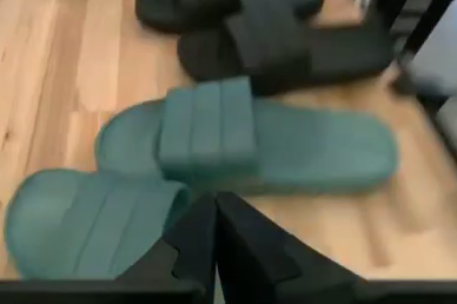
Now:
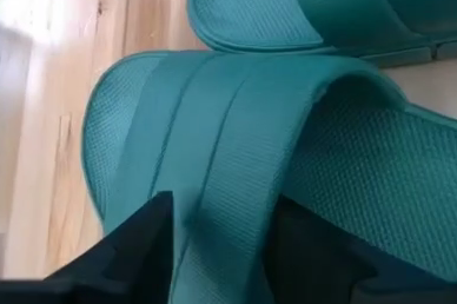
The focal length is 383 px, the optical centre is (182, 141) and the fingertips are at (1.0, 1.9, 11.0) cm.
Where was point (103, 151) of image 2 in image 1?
[27, 226]
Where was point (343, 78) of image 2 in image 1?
[182, 192]
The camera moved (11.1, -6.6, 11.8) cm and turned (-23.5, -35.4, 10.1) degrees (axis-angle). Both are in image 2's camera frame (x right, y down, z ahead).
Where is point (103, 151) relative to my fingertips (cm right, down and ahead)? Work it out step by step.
In image 1: (27, 226)
Lens distortion: small
With the camera's turn undone = (27, 226) rotated by (23.5, 35.4, -10.1) degrees = (278, 66)
Disparity in x = 278 - 103 = 175 px
Pixels from centre = 278 - 182 = 96 px
Depth = (focal length * move right - pixels from centre * move ahead) / disparity = (383 * 11.1 - 96 * 11.8) / 175 = (4251.3 - 1132.8) / 175 = 3118.5 / 175 = 17.8 cm
Right of the camera = (x - centre x) * depth / focal length = (103 - 182) * 17.8 / 383 = -3.7 cm
Down from the camera = (y - centre y) * depth / focal length = (151 - 141) * 17.8 / 383 = 0.5 cm
Offset = (right, down, depth) - fingertips = (-3.7, 0.5, 17.8) - (1.0, 1.9, 11.0) = (-4.7, -1.4, 6.8) cm
Is that point where the fingertips would close? no
